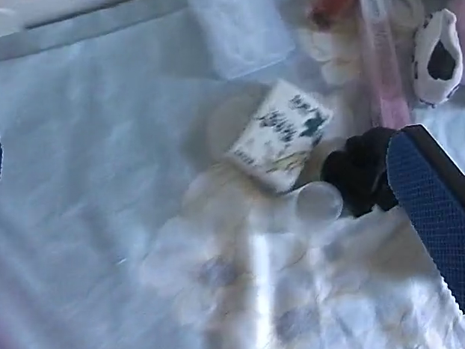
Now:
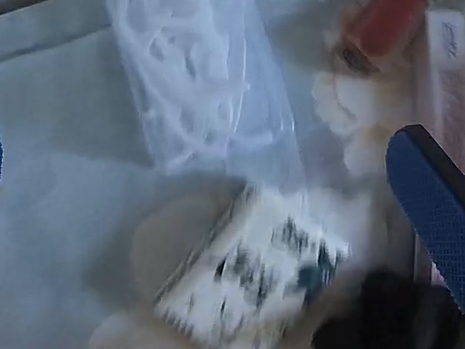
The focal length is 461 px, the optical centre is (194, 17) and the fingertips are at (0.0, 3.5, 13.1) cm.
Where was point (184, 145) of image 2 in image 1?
[235, 62]
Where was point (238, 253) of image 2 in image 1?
[271, 114]
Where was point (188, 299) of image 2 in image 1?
[247, 141]
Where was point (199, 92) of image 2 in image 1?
[241, 35]
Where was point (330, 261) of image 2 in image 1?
[323, 119]
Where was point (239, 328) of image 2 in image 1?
[278, 159]
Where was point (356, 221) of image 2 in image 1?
[333, 109]
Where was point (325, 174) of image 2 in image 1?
[312, 81]
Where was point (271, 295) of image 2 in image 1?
[293, 138]
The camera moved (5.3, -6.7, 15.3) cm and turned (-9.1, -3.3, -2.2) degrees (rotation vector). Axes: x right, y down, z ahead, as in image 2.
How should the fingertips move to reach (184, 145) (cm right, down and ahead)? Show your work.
Same point in image 1: (235, 62)
Lens distortion: small
Without the rotation = (235, 62) rotated by (9.1, 3.3, 2.2) degrees = (261, -9)
Parallax in y = -9 - 145 = -154 px
Pixels from centre = -9 - 17 = -26 px
Depth = (focal length · move down - pixels from centre · move ahead) / parallax = (461 · (-6.7) - (-26) · 15.3) / (-154) = (-3088.7 - (-397.8)) / (-154) = -2690.9 / (-154) = 17.5 cm
Right of the camera = (x - centre x) · depth / focal length = (184 - 194) · 17.5 / 461 = -0.4 cm
Down from the camera = (y - centre y) · depth / focal length = (145 - 17) · 17.5 / 461 = 4.9 cm
From the fingertips = (right, down, depth) - fingertips = (-0.4, 4.9, 17.5) - (0.0, 3.5, 13.1) = (-0.4, 1.4, 4.4) cm
Is that point where the fingertips would close? no
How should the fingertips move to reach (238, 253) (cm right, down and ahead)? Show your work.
Same point in image 1: (271, 114)
Lens distortion: too large to triangulate
Depth ≈ 14.8 cm
Right of the camera ≈ 1.6 cm
Down from the camera ≈ 8.4 cm
From the fingertips = (right, down, depth) - fingertips = (1.6, 8.4, 14.8) - (0.0, 3.5, 13.1) = (1.6, 4.9, 1.7) cm
Is that point where the fingertips would close? no
